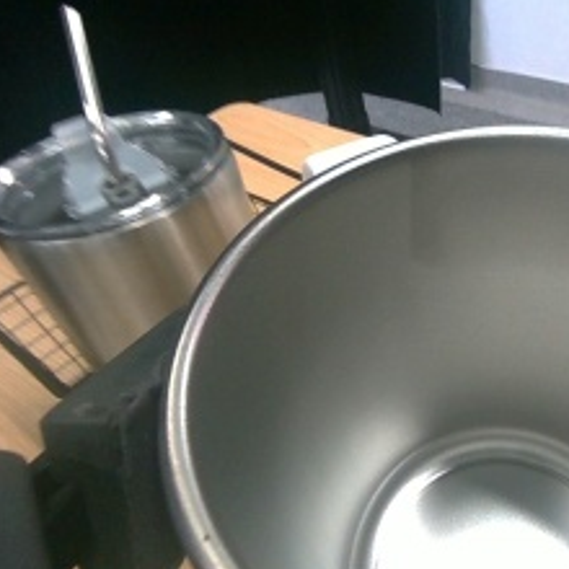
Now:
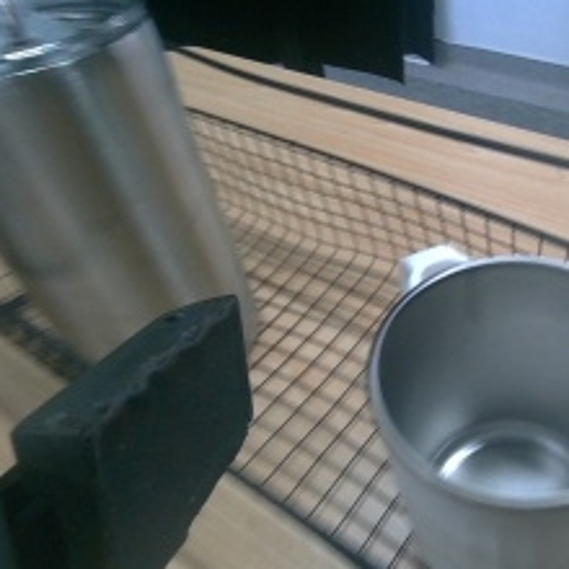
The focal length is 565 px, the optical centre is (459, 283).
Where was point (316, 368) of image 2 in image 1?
hidden
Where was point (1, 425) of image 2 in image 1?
hidden
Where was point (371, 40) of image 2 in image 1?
[409, 70]
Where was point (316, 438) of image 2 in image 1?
hidden
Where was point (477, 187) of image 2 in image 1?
hidden
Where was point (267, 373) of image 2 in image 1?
hidden
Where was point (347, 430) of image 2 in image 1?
hidden
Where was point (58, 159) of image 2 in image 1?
[150, 292]
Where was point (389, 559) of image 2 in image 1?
out of view
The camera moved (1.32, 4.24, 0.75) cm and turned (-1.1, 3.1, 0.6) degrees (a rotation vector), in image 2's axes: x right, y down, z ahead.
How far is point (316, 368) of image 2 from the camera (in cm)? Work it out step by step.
Match in image 1: hidden, so can't triangulate
Estimated depth ≈ 28.4 cm
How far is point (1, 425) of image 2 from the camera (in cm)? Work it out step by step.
Match in image 1: hidden, so can't triangulate
Estimated depth ≈ 26.9 cm
